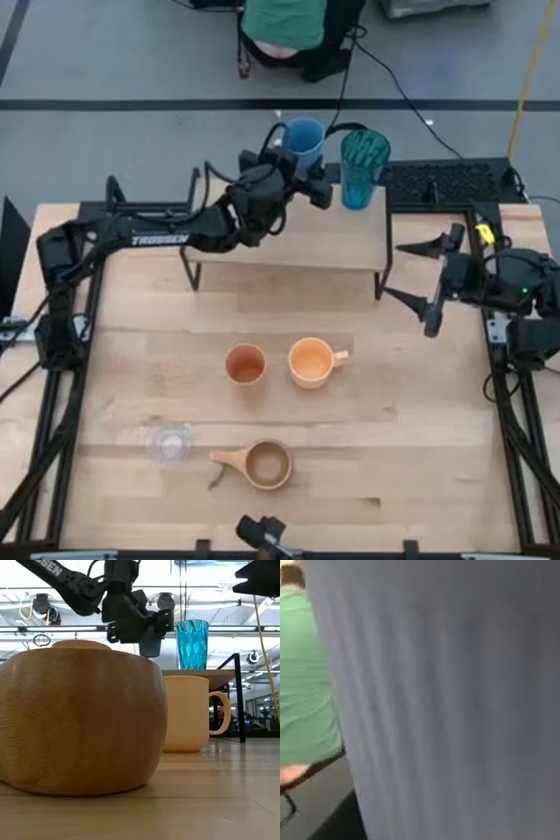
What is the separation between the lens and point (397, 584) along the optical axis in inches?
1.87

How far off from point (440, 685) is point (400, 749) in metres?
0.012

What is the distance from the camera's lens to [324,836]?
0.071m

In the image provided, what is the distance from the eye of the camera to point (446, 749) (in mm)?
56

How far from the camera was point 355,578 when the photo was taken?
51 millimetres

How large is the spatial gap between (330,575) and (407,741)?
0.021 metres

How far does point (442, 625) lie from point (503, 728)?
0.042 ft

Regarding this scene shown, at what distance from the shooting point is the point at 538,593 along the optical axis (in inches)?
1.64

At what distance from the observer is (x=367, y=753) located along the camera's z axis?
0.067 metres

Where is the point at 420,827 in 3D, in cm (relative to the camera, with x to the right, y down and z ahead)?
(0.0, 1.6, 6.5)

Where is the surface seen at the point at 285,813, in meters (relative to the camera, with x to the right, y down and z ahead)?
(-0.019, 0.016, 0.074)

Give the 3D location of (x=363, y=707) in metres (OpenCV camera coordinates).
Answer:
(-0.007, 0.001, 0.063)

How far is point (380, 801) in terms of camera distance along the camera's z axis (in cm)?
6.9

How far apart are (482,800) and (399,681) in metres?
0.017

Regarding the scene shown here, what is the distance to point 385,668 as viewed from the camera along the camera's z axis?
55mm

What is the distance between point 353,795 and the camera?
80 millimetres

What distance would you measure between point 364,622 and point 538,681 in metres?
0.020
